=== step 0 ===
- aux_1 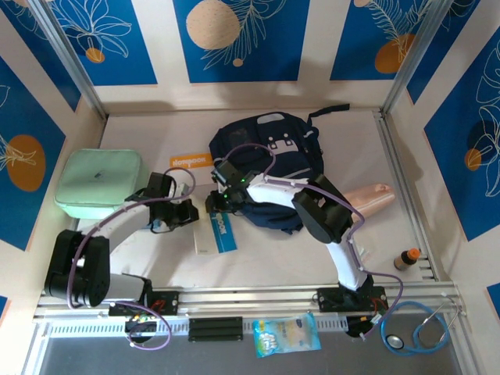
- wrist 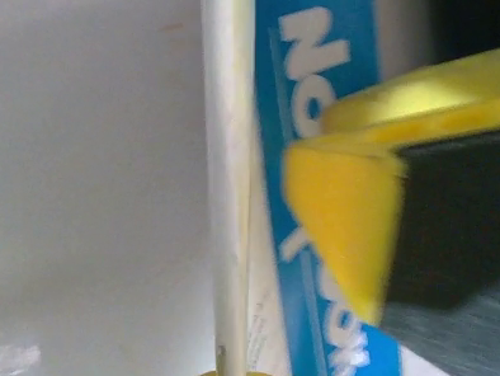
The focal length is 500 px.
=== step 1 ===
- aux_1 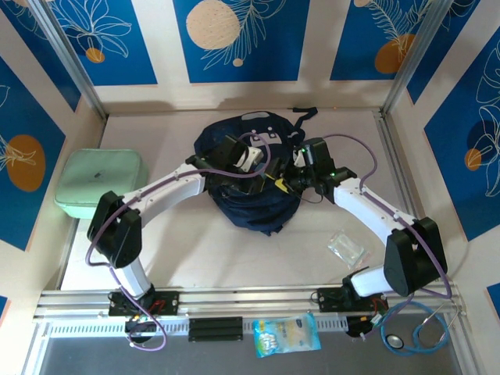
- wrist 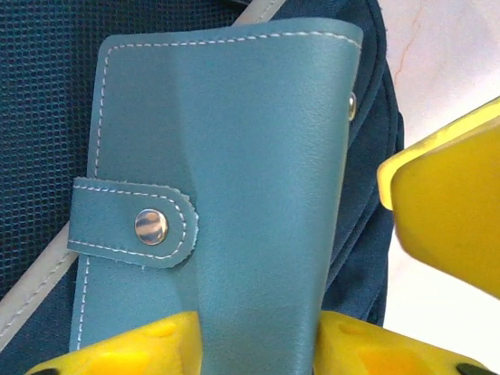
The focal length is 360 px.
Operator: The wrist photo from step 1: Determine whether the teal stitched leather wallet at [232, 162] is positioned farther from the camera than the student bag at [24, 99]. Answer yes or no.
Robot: No.
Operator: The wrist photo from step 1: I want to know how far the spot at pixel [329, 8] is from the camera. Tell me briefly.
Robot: It's 0.156 metres away.
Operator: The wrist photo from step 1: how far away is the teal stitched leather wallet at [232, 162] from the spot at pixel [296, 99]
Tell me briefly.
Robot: It's about 0.021 metres.
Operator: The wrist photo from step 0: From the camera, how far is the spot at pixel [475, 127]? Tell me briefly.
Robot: I'd say 0.089 metres.
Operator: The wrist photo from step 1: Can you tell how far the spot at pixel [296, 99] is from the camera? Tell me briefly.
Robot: About 0.080 metres.
